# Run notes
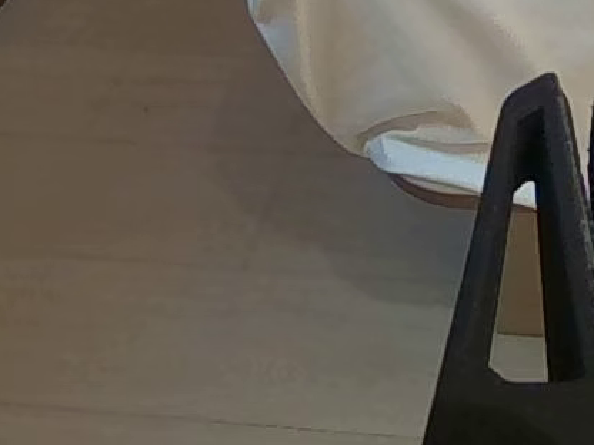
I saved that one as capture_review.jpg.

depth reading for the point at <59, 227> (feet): 4.0
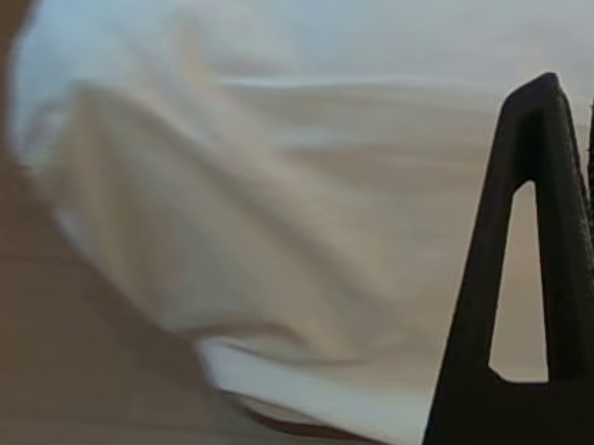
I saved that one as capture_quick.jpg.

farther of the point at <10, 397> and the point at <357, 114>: point at <10, 397>
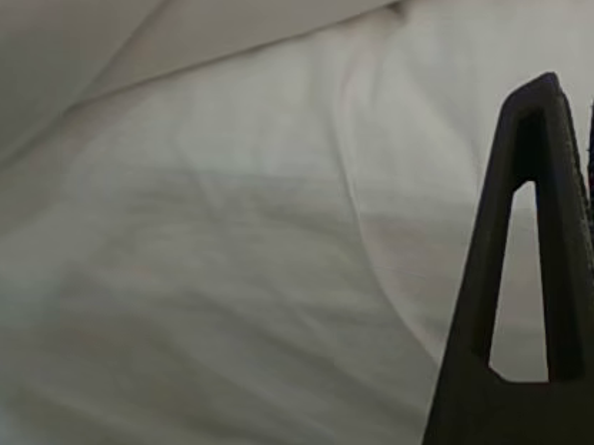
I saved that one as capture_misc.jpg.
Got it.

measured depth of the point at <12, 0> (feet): 1.3
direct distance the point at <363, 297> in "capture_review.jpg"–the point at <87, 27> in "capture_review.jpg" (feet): 2.3
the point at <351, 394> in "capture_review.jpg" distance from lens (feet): 3.2
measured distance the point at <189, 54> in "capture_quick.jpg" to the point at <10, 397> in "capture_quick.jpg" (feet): 2.1
